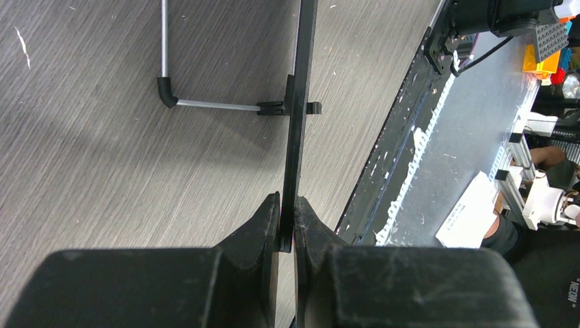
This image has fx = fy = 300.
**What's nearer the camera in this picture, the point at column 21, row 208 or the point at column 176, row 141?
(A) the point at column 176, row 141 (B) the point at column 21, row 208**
B

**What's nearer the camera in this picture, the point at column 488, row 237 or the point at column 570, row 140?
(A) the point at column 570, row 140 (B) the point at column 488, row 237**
B

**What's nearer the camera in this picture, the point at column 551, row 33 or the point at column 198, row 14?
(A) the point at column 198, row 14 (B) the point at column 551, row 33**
A

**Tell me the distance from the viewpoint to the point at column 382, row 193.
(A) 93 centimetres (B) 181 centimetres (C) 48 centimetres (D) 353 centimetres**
C

